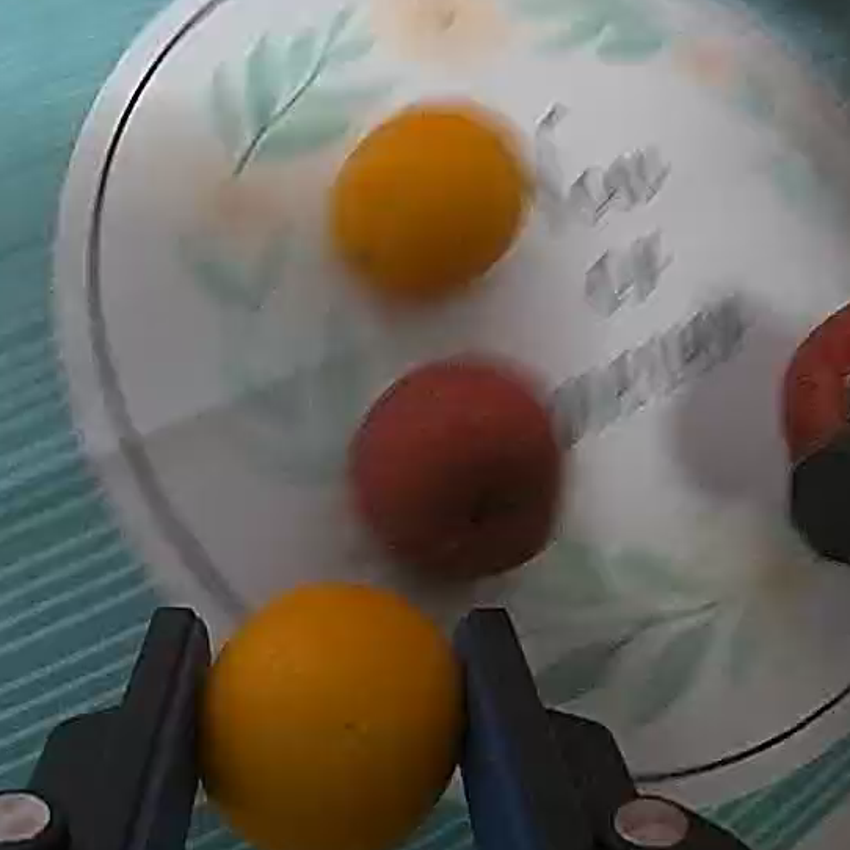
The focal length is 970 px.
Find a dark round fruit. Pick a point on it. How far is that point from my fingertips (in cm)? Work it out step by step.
Where the fingertips would meet: at (312, 648), depth: about 13.1 cm
Dark round fruit: at (455, 461), depth: about 13.3 cm
Forward = object depth - fingertip depth = 13.3 - 13.1 = 0.2 cm
Right of the fingertips: about 2.0 cm
Down from the fingertips: about -2.6 cm
Total distance = sqrt(forward^2 + right^2 + down^2) = sqrt(0.2^2 + 2.0^2 + (-2.6)^2) = 3.3 cm
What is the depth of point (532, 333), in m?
0.176
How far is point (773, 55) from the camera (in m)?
0.220
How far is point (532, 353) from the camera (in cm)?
17.5
